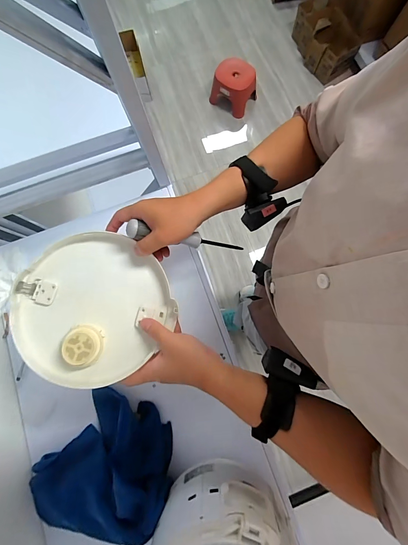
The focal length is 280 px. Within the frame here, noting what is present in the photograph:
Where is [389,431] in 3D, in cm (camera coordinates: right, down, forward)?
(15.2, 12.7, 24.9)

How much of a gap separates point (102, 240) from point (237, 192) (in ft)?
0.705

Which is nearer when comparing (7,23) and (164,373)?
(7,23)

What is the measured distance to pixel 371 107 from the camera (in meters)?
0.240

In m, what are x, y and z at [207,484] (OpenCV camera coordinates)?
(0.005, 0.296, 0.448)

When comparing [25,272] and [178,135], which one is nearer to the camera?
[25,272]

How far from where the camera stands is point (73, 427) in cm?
54.9

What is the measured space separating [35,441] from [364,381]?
57.1 cm

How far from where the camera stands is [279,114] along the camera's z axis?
1727 mm

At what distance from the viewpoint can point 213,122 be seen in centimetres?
177.9

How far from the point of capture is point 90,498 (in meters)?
0.504

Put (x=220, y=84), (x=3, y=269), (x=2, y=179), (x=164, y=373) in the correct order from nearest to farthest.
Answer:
(x=164, y=373)
(x=2, y=179)
(x=3, y=269)
(x=220, y=84)

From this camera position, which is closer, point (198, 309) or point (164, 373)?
point (164, 373)

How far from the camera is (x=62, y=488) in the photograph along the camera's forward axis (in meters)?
0.511

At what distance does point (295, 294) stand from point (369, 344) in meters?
0.116

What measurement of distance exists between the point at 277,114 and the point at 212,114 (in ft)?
1.409

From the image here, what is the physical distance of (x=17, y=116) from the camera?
21.87 inches

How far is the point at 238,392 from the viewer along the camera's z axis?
0.385m

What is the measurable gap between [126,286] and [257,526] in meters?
0.326

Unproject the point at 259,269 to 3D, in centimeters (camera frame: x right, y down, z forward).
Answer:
(13.2, -1.2, 67.1)

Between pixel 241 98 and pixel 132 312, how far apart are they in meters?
1.543

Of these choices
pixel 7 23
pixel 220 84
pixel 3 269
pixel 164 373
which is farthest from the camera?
pixel 220 84

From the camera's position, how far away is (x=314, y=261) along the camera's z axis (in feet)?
1.025
